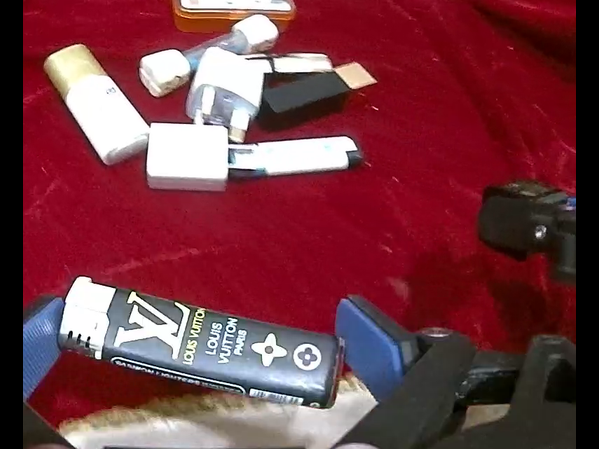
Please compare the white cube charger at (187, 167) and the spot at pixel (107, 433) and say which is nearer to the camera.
The spot at pixel (107, 433)
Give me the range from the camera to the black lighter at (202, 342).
13.0 cm
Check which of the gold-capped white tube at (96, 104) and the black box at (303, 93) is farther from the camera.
The black box
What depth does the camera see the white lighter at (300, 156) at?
28.9 cm
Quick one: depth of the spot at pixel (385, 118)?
33.6 cm
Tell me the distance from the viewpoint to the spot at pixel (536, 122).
36.2 cm
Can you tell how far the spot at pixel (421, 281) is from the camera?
26.4 cm
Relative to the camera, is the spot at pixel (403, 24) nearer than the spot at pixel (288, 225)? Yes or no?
No
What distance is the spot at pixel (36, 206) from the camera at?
23.3 cm
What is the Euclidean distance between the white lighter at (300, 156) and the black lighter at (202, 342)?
17.5 cm
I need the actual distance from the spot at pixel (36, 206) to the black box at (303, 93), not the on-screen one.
16.6 cm
